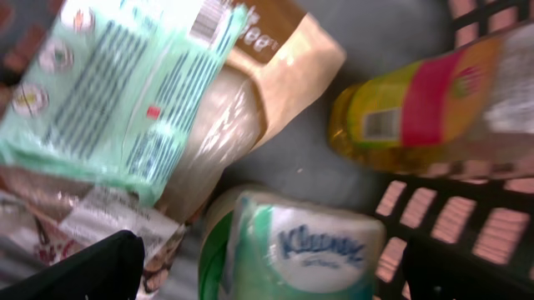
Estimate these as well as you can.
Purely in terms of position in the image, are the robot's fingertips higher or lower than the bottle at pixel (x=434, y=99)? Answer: Lower
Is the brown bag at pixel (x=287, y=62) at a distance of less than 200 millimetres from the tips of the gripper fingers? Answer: Yes
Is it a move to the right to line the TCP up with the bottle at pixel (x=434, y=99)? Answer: Yes
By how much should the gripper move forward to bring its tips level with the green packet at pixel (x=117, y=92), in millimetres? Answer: 49
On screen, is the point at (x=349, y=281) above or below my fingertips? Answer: Below
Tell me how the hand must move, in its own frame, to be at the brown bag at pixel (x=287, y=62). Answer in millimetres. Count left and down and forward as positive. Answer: -13, -46, 114
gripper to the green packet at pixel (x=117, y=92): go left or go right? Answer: left
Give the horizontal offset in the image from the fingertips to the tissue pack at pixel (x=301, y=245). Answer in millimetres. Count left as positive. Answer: -11
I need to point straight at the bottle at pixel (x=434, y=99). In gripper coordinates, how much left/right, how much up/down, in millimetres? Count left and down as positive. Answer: -71, -41
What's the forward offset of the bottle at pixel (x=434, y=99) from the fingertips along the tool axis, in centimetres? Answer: 4.1
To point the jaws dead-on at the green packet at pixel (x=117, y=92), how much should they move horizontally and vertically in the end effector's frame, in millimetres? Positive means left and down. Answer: 67, -43
